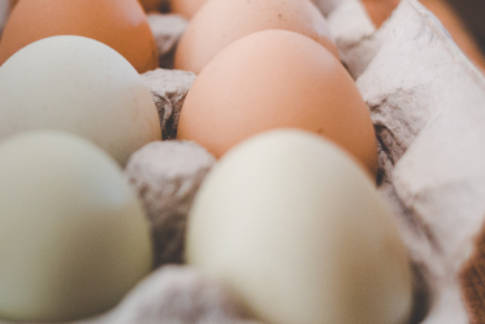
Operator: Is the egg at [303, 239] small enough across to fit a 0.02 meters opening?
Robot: no
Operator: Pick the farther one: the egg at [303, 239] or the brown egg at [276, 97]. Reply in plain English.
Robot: As for the egg at [303, 239] and the brown egg at [276, 97], the farther away is the brown egg.
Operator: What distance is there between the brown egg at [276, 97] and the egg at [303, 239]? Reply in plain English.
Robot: The straight-line distance between the brown egg at [276, 97] and the egg at [303, 239] is 0.044 meters.
